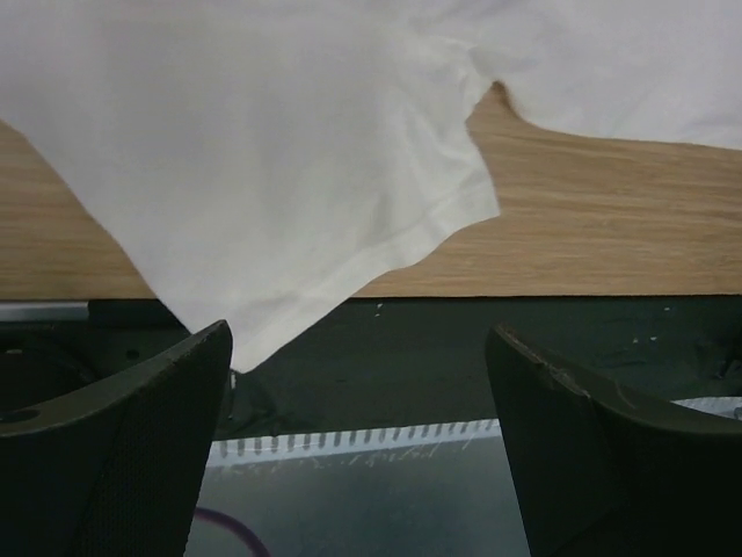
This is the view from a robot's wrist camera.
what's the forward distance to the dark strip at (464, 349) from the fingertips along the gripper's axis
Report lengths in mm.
79 millimeters from the fingertips.

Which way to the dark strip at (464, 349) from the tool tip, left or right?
It's right for the dark strip at (464, 349).

